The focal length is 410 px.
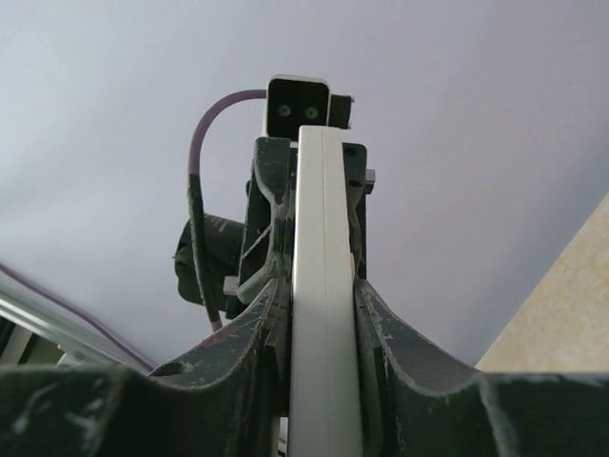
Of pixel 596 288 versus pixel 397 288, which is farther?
pixel 397 288

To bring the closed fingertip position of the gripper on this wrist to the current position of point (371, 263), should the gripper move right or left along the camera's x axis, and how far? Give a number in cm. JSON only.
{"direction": "right", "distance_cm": 10.7}

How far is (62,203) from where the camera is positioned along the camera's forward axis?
27.99 inches

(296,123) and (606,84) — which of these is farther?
(606,84)

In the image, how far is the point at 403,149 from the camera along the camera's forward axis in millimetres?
636

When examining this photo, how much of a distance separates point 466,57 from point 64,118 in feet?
2.066

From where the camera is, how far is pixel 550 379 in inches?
1.25

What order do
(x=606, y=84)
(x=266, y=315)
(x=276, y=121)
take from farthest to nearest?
(x=606, y=84) > (x=276, y=121) > (x=266, y=315)

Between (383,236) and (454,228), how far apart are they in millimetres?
116

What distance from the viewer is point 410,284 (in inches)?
27.06

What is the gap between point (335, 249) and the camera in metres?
0.141

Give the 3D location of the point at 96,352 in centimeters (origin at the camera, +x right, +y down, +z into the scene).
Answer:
(-36.5, 21.9, 74.7)

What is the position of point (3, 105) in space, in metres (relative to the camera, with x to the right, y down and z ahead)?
(-0.473, -0.194, 0.679)

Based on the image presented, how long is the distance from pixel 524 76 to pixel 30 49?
0.749 metres

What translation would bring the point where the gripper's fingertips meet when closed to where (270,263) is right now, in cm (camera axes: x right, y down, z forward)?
(-2.1, -0.7, 2.2)

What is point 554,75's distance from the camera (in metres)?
0.587

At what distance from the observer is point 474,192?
2.099 ft

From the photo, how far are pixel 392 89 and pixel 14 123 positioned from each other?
599 millimetres

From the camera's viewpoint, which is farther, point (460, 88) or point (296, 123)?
point (460, 88)

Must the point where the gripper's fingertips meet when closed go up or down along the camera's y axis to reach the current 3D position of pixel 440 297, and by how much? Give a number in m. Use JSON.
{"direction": "down", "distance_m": 0.097}

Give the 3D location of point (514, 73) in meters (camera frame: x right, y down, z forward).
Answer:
(0.315, -0.232, 0.593)

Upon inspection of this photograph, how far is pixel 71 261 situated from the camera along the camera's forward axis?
73.6cm

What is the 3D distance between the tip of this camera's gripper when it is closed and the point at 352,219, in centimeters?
3.5

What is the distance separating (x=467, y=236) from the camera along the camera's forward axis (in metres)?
0.657

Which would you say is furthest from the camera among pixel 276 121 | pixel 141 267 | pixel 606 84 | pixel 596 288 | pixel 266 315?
pixel 141 267

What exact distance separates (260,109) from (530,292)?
537 millimetres

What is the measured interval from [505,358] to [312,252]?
0.561 m
